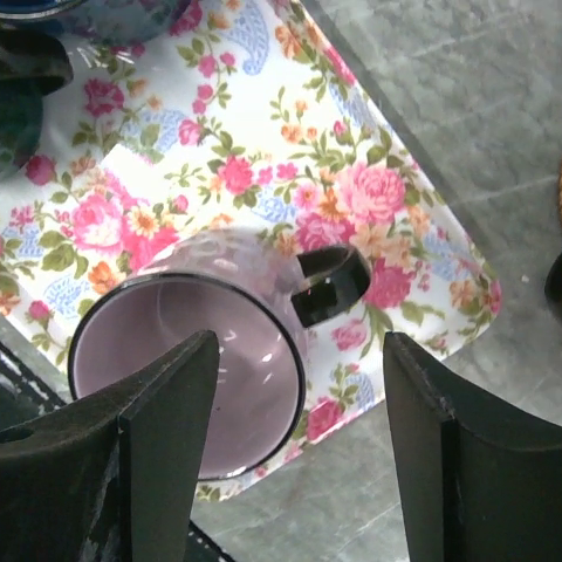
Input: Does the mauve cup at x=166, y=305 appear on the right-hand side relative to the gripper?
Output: No.
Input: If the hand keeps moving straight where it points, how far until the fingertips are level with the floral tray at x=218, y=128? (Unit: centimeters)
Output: 13.2 centimeters.
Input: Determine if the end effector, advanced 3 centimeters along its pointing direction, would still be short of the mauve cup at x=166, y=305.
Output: Yes.
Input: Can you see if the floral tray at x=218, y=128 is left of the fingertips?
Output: Yes.
